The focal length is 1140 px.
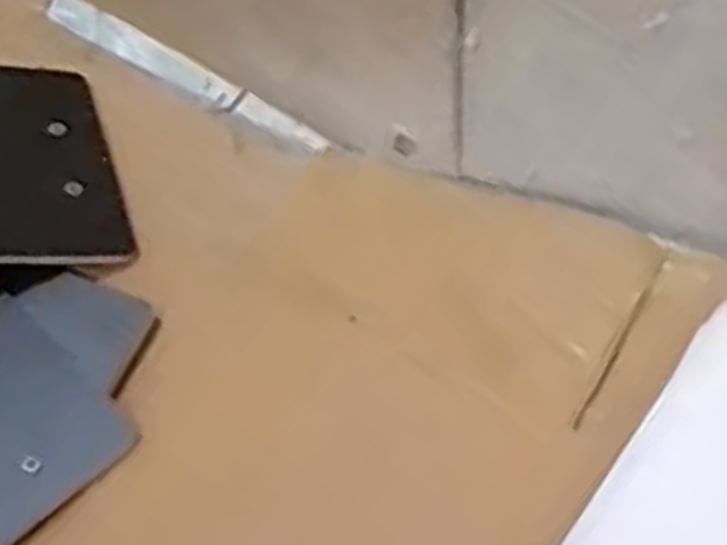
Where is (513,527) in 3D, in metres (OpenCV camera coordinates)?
(0.093, 0.157, 0.681)

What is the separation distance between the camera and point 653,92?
0.676 meters

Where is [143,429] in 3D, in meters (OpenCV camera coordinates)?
(-0.147, 0.109, 0.790)

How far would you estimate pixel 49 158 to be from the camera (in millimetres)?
915

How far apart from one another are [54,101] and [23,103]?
2.7cm

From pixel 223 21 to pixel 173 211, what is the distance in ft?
0.487

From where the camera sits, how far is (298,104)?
0.887m

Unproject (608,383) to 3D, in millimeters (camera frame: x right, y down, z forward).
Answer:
(158, 72, 712)

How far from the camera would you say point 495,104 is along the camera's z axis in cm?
76.3

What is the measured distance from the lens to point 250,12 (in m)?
0.862

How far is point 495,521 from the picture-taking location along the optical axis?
686 mm

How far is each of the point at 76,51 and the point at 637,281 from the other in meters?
0.527

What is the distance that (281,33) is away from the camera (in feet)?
2.801

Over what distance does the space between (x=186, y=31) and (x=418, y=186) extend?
222 millimetres

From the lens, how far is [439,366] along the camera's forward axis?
2.500ft

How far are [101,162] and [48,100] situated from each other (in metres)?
0.071

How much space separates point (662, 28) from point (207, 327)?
15.19 inches

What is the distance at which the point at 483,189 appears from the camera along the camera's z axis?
2.758 ft
